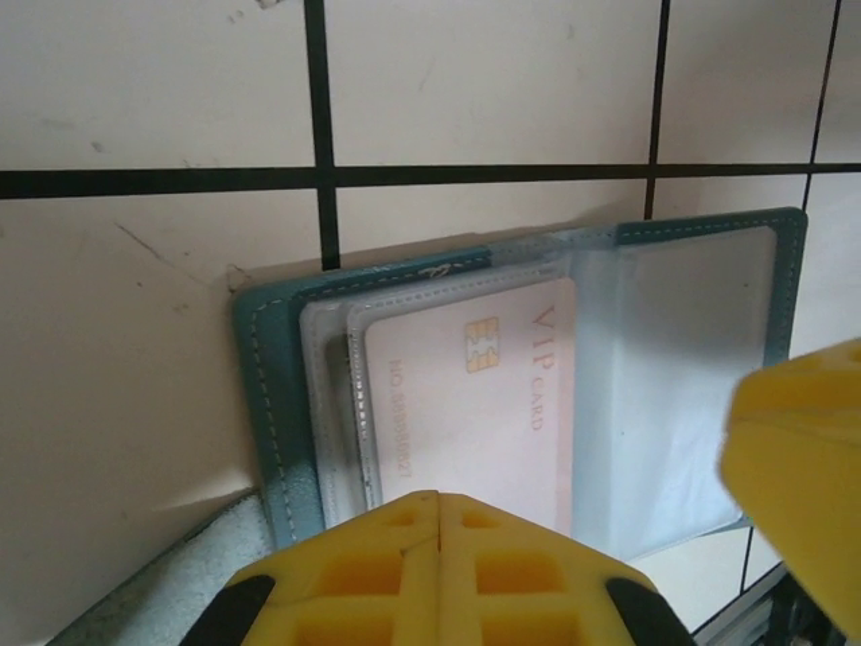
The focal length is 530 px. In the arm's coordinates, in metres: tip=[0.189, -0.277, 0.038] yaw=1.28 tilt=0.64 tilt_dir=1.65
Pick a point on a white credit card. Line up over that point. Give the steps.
White credit card: at (471, 377)
Spot straight below the gripper: (380, 473)
Error right in the picture ≈ 0.022 m
Error up in the picture ≈ 0.017 m
Picture right, in the arm's axes = (cos(yaw), sin(yaw)) = (cos(1.28), sin(1.28)) = (0.287, 0.958)
Picture up, in the arm's axes = (-sin(yaw), cos(yaw)) = (-0.958, 0.287)
Move = error right × picture right + error up × picture up = 0.022 × (0.287, 0.958) + 0.017 × (-0.958, 0.287) = (-0.010, 0.026) m
Target = tip + move = (0.189, -0.277) + (-0.010, 0.026) = (0.179, -0.251) m
Distance to move = √((-0.010)² + 0.026²) = 0.028 m
Lined up before the move (within 0.02 m)? 0.028 ≥ 0.02, so no
